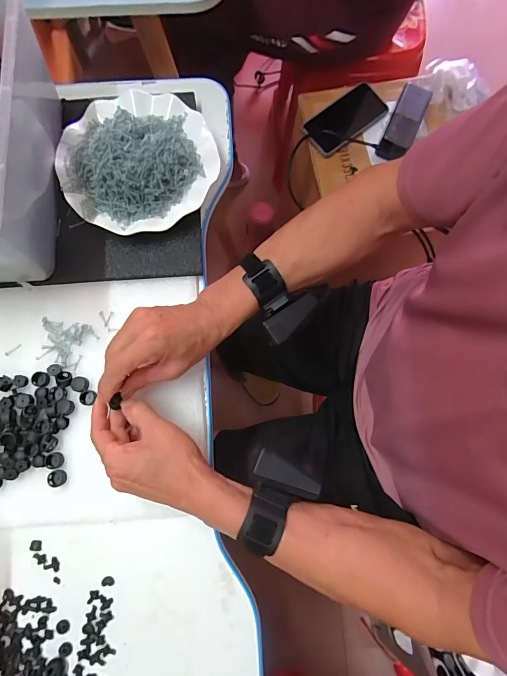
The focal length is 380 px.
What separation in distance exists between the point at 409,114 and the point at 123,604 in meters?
0.849

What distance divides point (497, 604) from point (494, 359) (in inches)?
6.64

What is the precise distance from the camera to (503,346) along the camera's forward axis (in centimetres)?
26.5

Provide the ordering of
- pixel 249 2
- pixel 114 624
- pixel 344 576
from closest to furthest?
pixel 344 576 → pixel 114 624 → pixel 249 2

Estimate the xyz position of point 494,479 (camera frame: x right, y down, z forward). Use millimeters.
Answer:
(178, 104, 278)

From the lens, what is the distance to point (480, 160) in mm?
288

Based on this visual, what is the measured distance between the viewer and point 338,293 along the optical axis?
576 mm

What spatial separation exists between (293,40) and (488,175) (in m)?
0.629

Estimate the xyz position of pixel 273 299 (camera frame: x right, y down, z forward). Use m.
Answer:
(0.022, -0.042, 0.415)

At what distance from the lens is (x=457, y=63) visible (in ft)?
2.152

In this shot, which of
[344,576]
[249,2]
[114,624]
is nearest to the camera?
[344,576]

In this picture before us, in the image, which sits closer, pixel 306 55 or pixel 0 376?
pixel 0 376

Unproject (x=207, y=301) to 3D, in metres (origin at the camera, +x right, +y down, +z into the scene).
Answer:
(-0.049, -0.039, 0.408)

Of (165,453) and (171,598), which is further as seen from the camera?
(171,598)

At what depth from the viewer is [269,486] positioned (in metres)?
0.345

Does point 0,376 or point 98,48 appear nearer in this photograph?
point 0,376

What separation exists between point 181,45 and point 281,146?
41.6 cm

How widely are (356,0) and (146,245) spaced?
58.4 centimetres

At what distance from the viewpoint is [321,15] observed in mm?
659

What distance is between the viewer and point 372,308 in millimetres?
548

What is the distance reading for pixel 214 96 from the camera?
0.514 metres

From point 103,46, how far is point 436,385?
1.492 m

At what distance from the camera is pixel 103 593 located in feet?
1.289
